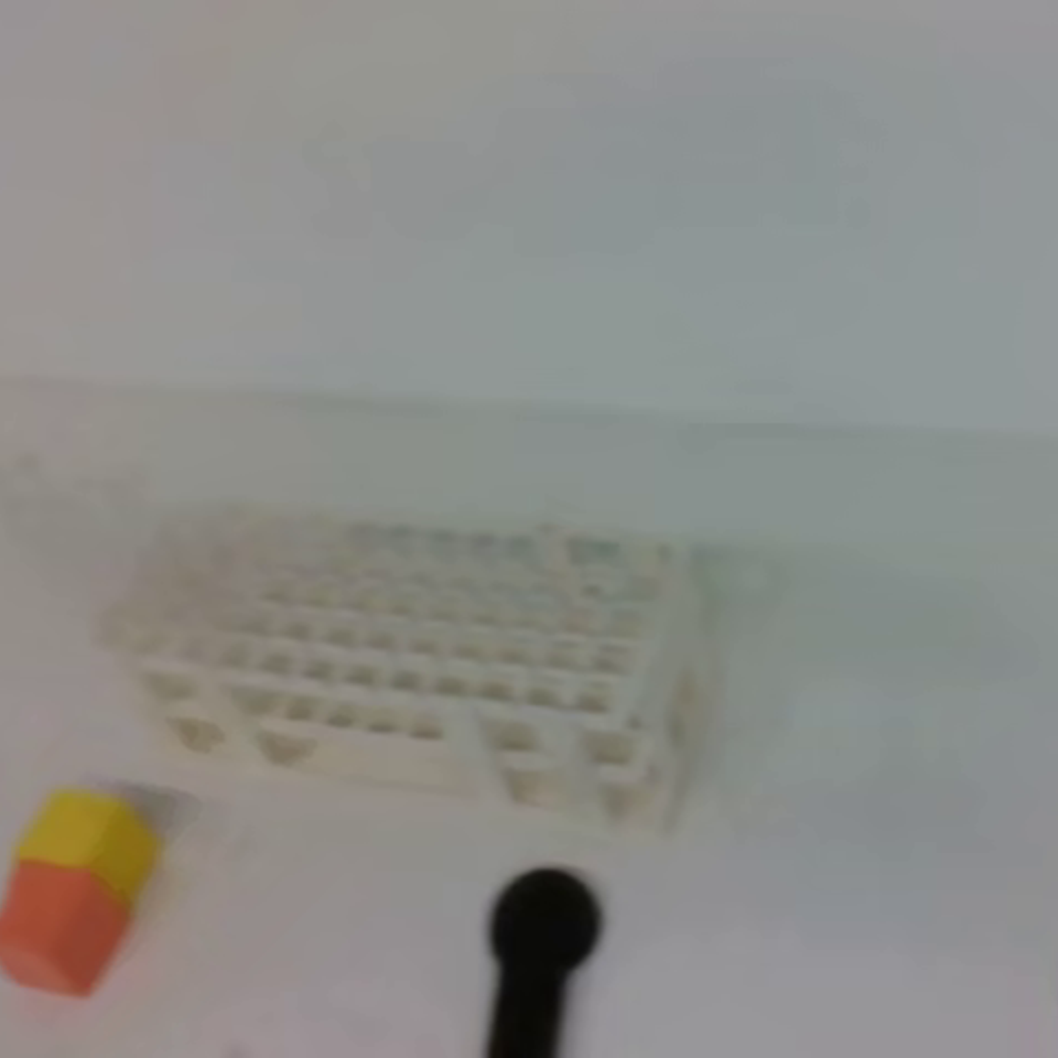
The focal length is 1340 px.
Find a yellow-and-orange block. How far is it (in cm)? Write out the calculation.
Location: (84, 860)
Edge pixels: (16, 863), (131, 919)
Size in pixels = sqrt((131 - 16)**2 + (919 - 863)**2) = 128 px
Physical size ~ 4.6 cm
Distance from the camera = focal length * physical size / size in pixels = 1340 * 4.6 / 128 = 48.2 cm
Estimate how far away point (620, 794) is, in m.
0.524
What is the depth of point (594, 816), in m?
0.516
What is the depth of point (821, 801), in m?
0.510
